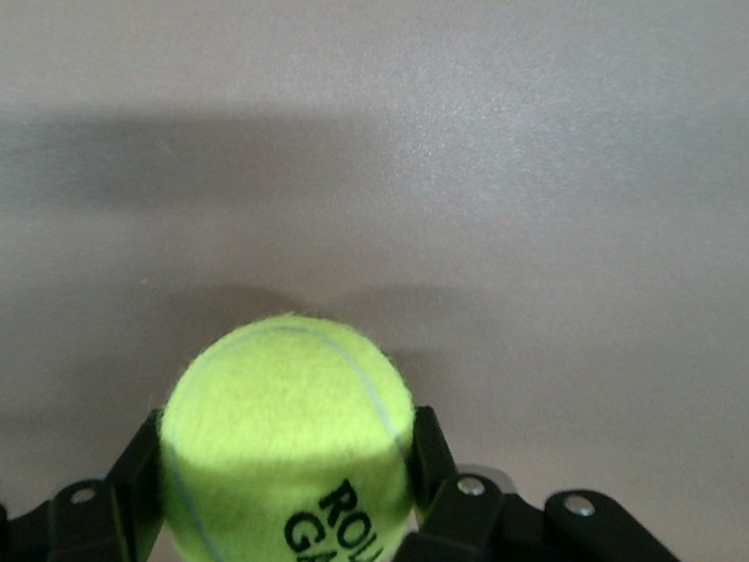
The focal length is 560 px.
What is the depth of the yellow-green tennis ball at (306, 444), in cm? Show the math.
Real span ≈ 5.8 cm
Edges: (161, 444), (410, 444)
Span in the image = 410 - 161 = 249 px
Depth = focal length × real span / span in the image = 560 × 5.8 / 249 = 13.0 cm
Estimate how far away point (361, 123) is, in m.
0.178
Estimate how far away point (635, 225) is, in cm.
18.3
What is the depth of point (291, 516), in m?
0.120
